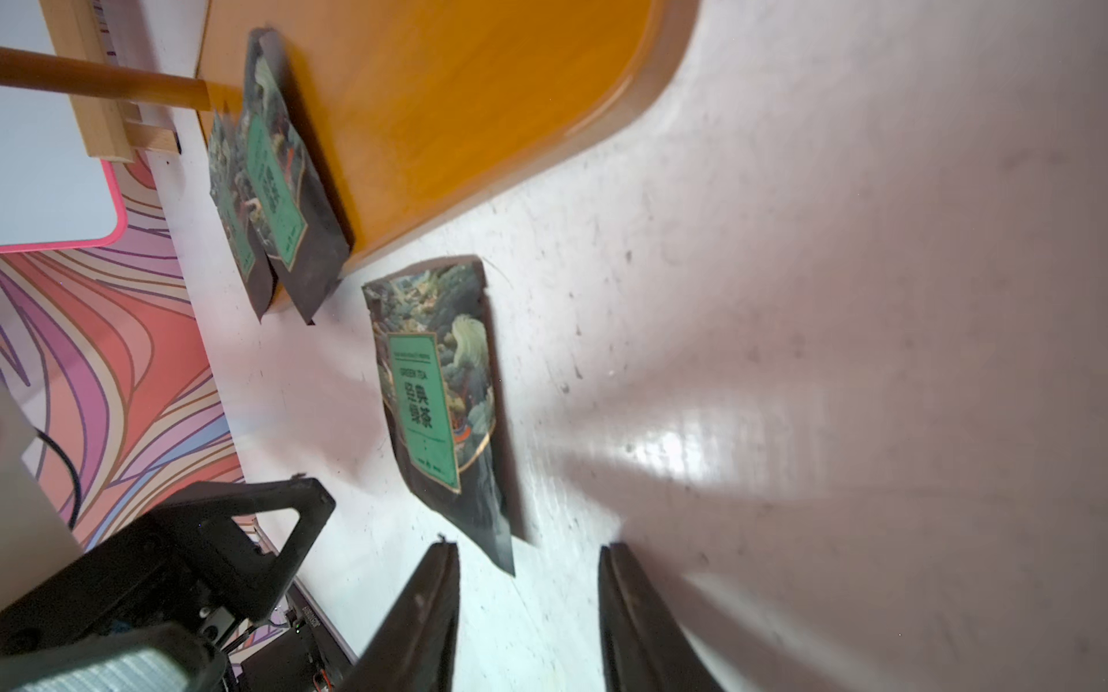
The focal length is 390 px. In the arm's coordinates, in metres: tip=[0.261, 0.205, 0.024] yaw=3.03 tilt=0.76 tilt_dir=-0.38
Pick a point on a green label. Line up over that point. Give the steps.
Green label: at (417, 376)
Spot straight below the gripper: (577, 530)
Error right in the image ≈ -0.066 m
Error up in the image ≈ 0.028 m
Image right, in the arm's axes = (cos(yaw), sin(yaw)) = (cos(3.03), sin(3.03)) = (-0.994, 0.111)
Image up, in the arm's axes = (-sin(yaw), cos(yaw)) = (-0.111, -0.994)
Move = error right × image right + error up × image up = -0.066 × (-0.994, 0.111) + 0.028 × (-0.111, -0.994) = (0.062, -0.035) m
Target = tip + move = (0.261, 0.205) + (0.062, -0.035) = (0.323, 0.170) m
Length of the move = √(0.062² + (-0.035)²) = 0.071 m
Lined up before moving (within 0.02 m)? 0.071 ≥ 0.02, so no
